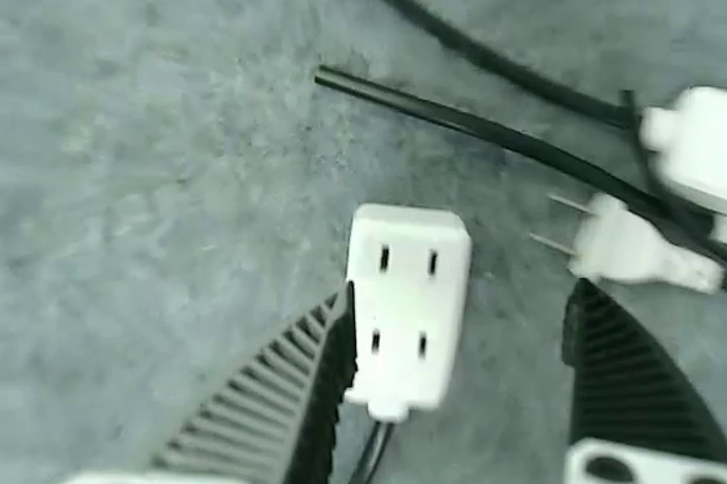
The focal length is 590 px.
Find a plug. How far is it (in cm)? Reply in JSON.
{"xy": [619, 247], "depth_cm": 17.2}
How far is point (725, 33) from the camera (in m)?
0.184
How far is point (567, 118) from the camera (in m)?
0.179
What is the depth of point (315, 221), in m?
0.170
